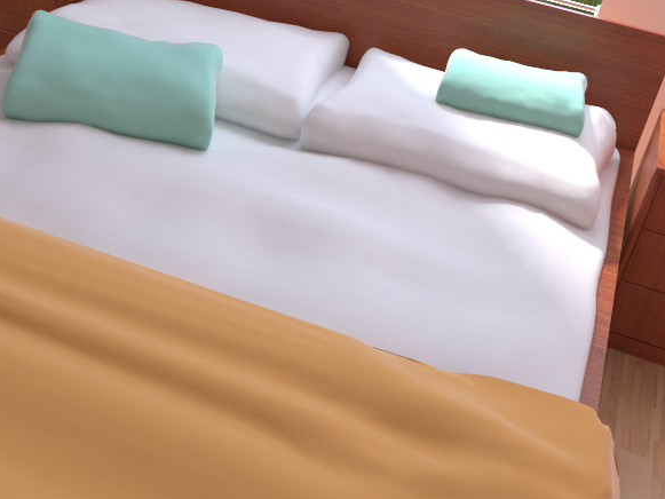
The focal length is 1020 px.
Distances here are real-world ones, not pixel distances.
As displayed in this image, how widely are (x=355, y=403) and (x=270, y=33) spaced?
1286 mm

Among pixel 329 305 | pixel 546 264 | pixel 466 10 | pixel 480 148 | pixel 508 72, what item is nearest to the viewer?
pixel 329 305

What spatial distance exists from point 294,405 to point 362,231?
0.56 m

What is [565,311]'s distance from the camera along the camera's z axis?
5.61 ft

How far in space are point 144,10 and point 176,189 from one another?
0.75 m

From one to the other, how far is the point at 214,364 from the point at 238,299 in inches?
7.0

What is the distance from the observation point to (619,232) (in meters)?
2.09

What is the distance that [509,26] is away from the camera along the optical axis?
8.08 feet

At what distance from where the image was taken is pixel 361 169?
202 centimetres

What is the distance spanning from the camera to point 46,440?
1.18 meters

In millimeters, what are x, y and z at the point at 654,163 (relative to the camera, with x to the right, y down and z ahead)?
(647, -174, 2111)

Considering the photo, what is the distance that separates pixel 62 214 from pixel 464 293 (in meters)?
0.69

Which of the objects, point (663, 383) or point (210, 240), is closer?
point (210, 240)

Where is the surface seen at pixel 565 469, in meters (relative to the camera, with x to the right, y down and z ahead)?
(0.29, 0.28, 1.31)

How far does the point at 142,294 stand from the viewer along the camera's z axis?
4.75 ft

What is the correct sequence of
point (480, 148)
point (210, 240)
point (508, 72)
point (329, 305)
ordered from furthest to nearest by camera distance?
1. point (508, 72)
2. point (480, 148)
3. point (210, 240)
4. point (329, 305)

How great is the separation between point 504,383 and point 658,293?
84cm

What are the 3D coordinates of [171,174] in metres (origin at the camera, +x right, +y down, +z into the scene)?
(-0.29, -0.14, 1.84)

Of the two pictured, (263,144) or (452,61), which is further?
(452,61)

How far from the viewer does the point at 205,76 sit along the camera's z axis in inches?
79.9

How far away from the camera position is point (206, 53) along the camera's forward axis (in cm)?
209

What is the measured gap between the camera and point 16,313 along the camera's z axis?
53.5 inches

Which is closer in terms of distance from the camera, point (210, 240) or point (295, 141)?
point (210, 240)
